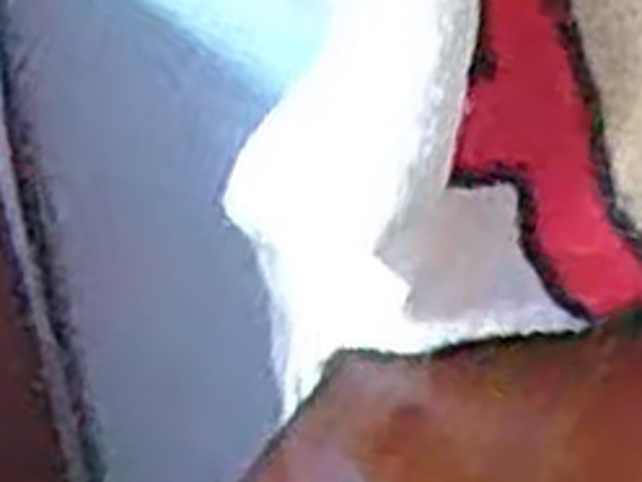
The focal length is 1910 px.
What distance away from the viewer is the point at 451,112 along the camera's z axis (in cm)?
45.3

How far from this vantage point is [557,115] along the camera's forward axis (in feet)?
1.576

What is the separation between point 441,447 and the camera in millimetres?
519

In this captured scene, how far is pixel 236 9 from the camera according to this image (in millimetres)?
644

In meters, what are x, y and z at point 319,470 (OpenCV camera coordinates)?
(0.000, 0.063, 0.536)

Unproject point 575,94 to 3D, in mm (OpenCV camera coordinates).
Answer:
(64, -37, 476)

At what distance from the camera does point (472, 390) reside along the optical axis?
51.5cm

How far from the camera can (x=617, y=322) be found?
1.622 ft

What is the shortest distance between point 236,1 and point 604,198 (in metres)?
0.200

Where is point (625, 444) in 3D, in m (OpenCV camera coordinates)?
(0.077, 0.052, 0.486)

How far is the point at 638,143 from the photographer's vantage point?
0.475 metres

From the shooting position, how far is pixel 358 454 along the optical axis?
532 millimetres

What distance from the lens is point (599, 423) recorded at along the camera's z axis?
0.492 metres
